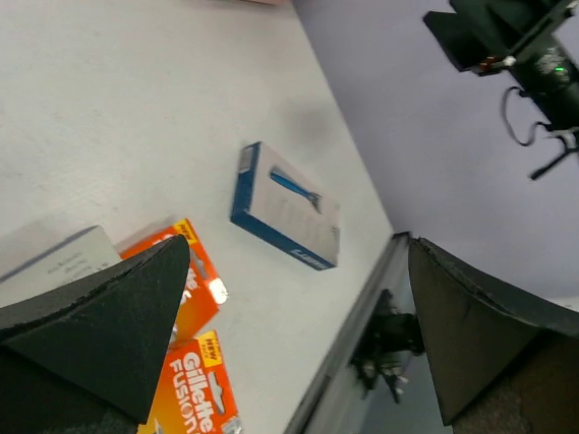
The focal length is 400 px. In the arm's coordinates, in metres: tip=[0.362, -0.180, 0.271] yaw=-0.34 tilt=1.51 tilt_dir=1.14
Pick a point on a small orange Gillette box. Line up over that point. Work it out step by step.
Small orange Gillette box: pixel (194, 406)
Going straight down, the gripper lands at: (8, 333)
Gap right in the picture ≈ 0.107 m
Gap up in the picture ≈ -0.039 m
Picture right, in the arm's axes = (cos(yaw), sin(yaw)) = (cos(-0.34), sin(-0.34)) = (0.943, -0.333)
Picture up, in the arm's axes = (-sin(yaw), cos(yaw)) = (0.333, 0.943)
Move = gap right · picture right + gap up · picture up = 0.107 · (0.943, -0.333) + (-0.039) · (0.333, 0.943) = (0.088, -0.072) m
New position = tip + move = (0.362, -0.180) + (0.088, -0.072) = (0.450, -0.252) m
Distance to move = √(0.088² + (-0.072)²) = 0.114 m
Lined up before the move (within 0.02 m)? 0.114 ≥ 0.02, so no
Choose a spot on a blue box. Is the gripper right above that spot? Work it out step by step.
Blue box: pixel (280, 207)
Going straight down, the gripper lands at: (8, 333)
Gap right in the picture ≈ 0.227 m
Gap up in the picture ≈ 0.204 m
Picture right, in the arm's axes = (cos(yaw), sin(yaw)) = (cos(-0.34), sin(-0.34)) = (0.943, -0.333)
Picture up, in the arm's axes = (-sin(yaw), cos(yaw)) = (0.333, 0.943)
Move = gap right · picture right + gap up · picture up = 0.227 · (0.943, -0.333) + 0.204 · (0.333, 0.943) = (0.282, 0.117) m
New position = tip + move = (0.362, -0.180) + (0.282, 0.117) = (0.644, -0.063) m
Distance to move = √(0.282² + 0.117²) = 0.305 m
Lined up (within 0.02 m)? 0.305 ≥ 0.02, so no
